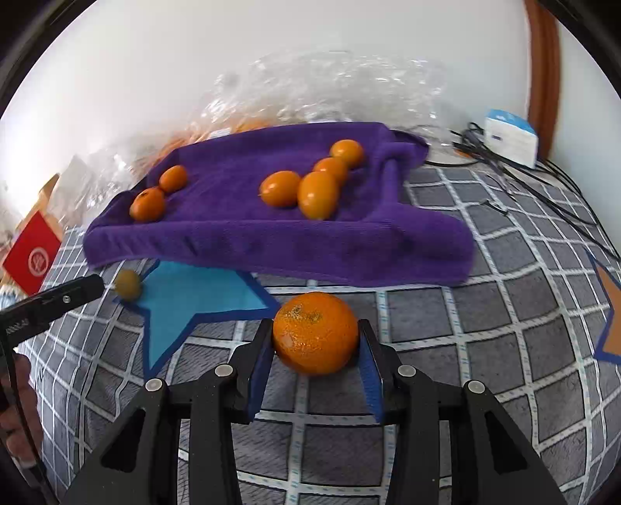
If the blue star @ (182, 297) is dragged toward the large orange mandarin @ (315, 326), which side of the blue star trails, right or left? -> Left
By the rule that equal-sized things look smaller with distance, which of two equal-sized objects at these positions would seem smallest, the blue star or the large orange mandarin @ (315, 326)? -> The blue star
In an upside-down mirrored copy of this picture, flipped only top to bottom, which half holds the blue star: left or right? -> Left
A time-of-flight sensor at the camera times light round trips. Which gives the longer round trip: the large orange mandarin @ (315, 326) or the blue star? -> The blue star
